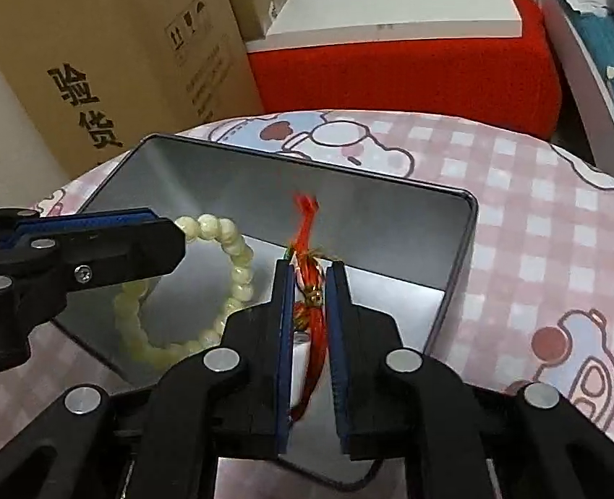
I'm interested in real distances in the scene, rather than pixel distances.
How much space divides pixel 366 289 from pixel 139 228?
0.333 feet

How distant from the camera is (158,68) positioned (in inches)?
27.04

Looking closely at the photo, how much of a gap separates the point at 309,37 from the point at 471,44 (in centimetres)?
38.6

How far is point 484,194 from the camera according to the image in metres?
0.204

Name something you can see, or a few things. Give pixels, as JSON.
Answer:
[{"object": "red cord bracelet", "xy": [304, 228]}]

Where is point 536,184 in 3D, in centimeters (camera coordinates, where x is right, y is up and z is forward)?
(11.5, 2.9, 20.2)

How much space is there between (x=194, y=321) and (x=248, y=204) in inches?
2.31

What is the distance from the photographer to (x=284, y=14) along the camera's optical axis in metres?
1.063

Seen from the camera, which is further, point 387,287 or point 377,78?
point 377,78

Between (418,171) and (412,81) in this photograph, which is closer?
(418,171)

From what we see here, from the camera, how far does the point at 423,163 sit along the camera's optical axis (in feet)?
0.731

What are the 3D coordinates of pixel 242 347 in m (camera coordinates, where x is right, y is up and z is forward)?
(-0.013, -0.021, 0.091)

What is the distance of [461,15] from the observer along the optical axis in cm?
88.0

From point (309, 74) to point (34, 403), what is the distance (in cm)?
97.6

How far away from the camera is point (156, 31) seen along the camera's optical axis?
0.649 metres

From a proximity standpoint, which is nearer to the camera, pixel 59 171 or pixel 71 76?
pixel 71 76

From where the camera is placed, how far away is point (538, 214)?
19.3 centimetres

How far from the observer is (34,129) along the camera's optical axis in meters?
0.901
